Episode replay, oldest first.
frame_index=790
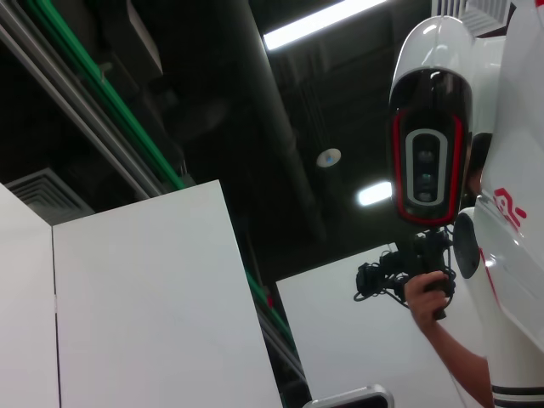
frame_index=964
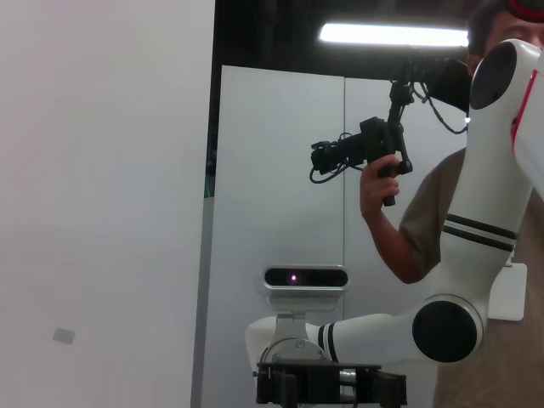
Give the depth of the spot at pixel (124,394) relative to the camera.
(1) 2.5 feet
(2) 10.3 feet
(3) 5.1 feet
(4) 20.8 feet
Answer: (1) 2.5 feet
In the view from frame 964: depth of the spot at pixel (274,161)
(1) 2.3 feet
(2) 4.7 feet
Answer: (2) 4.7 feet
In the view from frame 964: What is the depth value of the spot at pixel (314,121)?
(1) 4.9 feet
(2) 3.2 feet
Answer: (1) 4.9 feet
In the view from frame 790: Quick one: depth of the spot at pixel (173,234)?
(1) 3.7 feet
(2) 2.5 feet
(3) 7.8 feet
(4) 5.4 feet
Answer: (1) 3.7 feet
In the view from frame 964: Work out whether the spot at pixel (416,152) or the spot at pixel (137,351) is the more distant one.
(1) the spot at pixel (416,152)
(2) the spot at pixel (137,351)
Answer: (1) the spot at pixel (416,152)
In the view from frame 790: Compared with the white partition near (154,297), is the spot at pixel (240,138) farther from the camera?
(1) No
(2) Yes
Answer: (2) Yes
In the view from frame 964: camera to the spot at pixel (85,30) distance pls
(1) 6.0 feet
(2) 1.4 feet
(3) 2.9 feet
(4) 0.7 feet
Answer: (3) 2.9 feet
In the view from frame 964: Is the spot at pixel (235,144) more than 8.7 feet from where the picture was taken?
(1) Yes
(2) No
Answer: (2) No
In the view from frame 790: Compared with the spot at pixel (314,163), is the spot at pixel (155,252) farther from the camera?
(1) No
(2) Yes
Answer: (1) No
